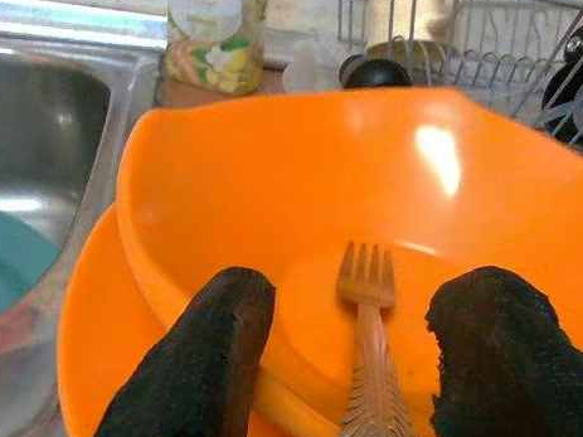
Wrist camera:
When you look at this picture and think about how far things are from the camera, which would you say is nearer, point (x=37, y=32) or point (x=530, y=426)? point (x=530, y=426)
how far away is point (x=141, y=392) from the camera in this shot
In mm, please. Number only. 65
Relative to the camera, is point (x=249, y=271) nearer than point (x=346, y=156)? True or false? True
